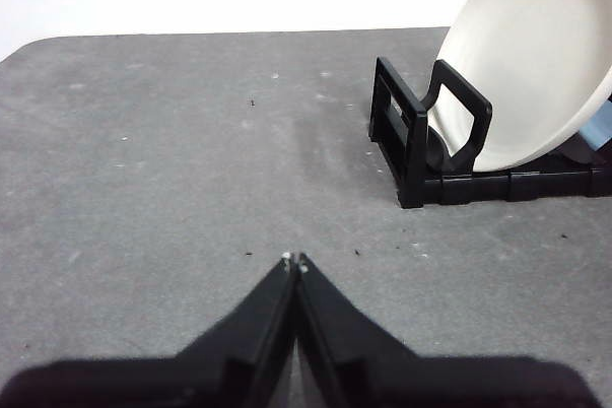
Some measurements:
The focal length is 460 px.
Pointing the fingers straight at the plate at x=529, y=39 calls for a shift of 187 mm right and 45 mm up.
